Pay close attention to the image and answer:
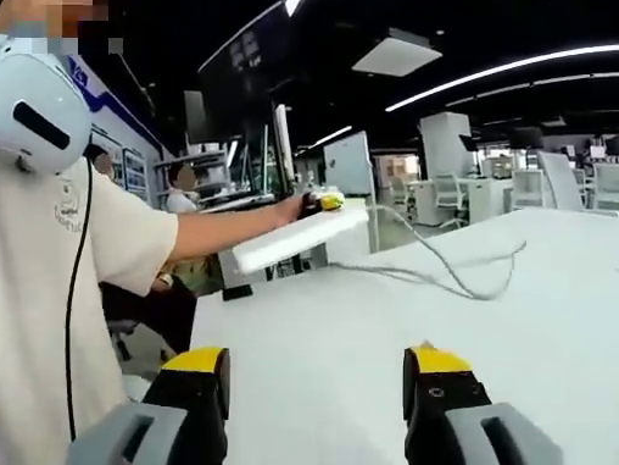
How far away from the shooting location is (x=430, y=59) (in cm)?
259.7

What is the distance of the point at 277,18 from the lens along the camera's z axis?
658 mm

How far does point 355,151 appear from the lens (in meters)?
2.396

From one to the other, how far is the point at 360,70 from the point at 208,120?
2844mm

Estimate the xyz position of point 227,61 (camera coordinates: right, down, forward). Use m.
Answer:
(-0.350, -0.717, 0.866)

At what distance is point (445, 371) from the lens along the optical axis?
0.074m

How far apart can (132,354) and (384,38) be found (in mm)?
3693

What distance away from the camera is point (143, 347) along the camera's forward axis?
1.279 meters

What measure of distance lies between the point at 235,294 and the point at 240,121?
0.933 meters

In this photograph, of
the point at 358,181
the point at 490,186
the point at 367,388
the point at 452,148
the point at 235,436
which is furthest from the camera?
the point at 452,148

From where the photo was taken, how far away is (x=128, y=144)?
2.785m

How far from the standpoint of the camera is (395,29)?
7.143 feet

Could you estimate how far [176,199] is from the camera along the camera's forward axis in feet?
6.736

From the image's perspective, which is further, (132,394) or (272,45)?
(272,45)

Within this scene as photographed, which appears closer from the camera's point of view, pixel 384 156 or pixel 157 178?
pixel 157 178

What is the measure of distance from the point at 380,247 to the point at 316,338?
124.33 inches

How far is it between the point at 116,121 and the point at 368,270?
3438 millimetres

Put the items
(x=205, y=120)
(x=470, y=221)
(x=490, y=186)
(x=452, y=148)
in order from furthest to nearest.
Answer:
(x=452, y=148), (x=470, y=221), (x=490, y=186), (x=205, y=120)

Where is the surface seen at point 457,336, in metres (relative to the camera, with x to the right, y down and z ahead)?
(0.144, 0.101, 0.205)

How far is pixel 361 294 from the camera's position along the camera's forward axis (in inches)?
13.51

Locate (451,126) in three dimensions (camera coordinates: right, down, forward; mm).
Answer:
(3395, -2569, 5117)

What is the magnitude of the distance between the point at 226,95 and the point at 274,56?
12.74 inches
